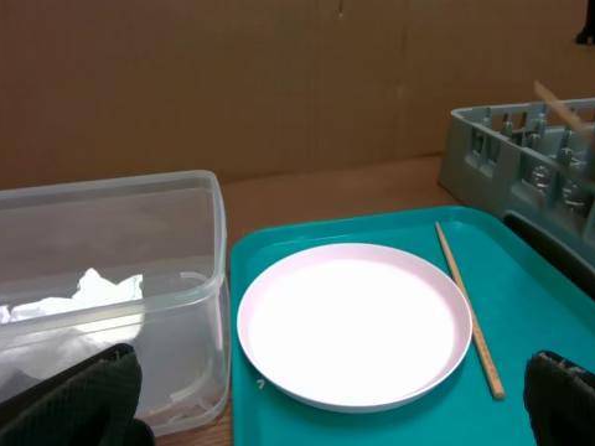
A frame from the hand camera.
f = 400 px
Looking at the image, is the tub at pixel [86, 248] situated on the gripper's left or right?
The tub at pixel [86, 248]? left.
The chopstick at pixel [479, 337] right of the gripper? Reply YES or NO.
YES.
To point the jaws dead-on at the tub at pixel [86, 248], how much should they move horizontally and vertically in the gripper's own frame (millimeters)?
In the end effector's frame, pointing the fingers straight at the tub at pixel [86, 248] calls for a shift of 227 millimeters left and 109 millimeters down.
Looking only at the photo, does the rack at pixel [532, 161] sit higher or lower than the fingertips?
In the photo, the rack at pixel [532, 161] appears higher than the fingertips.
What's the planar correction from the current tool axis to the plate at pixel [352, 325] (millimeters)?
The sideways and vertical offset from the gripper's axis to the plate at pixel [352, 325] is 15 millimeters right and 150 millimeters down.
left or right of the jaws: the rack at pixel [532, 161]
I'd say right.
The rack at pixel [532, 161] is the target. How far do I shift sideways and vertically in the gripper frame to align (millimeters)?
To center the rack at pixel [532, 161] on the tool axis, the gripper moves 207 millimeters right and 53 millimeters down.
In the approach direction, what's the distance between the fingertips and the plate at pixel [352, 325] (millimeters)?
Approximately 192 millimeters.
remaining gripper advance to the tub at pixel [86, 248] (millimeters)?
248 millimeters forward.
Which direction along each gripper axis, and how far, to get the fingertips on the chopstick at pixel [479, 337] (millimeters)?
It's 117 millimeters right, 152 millimeters down and 180 millimeters forward.
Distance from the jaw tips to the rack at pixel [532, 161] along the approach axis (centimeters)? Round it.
34 centimeters from the fingertips.
